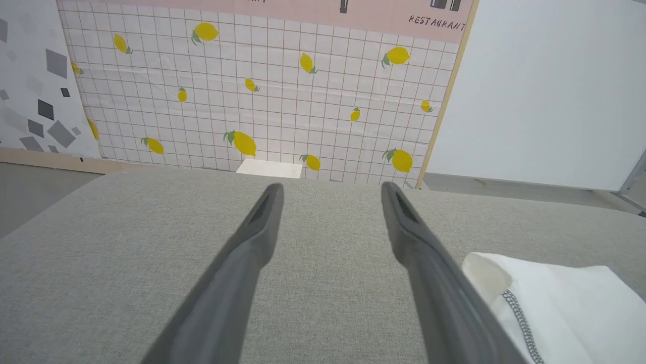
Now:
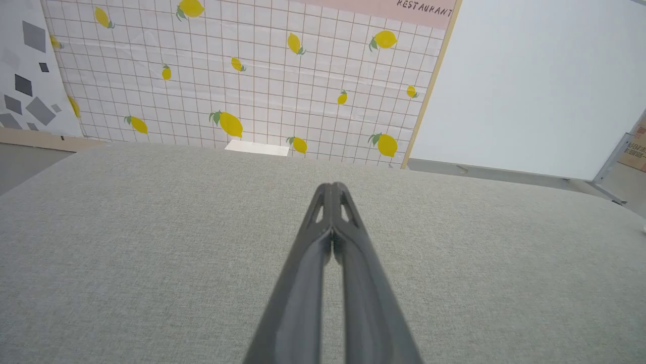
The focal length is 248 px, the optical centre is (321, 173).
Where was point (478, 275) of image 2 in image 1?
hidden
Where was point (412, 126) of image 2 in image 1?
[427, 140]
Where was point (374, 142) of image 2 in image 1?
[389, 158]
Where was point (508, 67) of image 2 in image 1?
[525, 78]
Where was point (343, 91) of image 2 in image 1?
[356, 108]
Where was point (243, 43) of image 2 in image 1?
[256, 64]
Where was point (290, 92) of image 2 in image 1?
[303, 110]
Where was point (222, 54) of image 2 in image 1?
[236, 75]
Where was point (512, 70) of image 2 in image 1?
[529, 80]
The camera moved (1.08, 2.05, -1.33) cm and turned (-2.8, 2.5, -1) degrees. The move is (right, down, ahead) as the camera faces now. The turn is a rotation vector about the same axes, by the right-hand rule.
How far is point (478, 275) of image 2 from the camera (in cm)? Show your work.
In image 1: hidden, so can't triangulate
Depth by eye ≈ 25.3 cm
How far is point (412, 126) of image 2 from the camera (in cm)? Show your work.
In image 1: (427, 140)
Lens distortion: small
Corrected for the turn = (427, 140) rotated by (2.8, -2.5, 1) degrees = (416, 130)
Parallax in x = 416 - 412 = 4 px, too small to triangulate
Depth by eye ≈ 92.0 cm
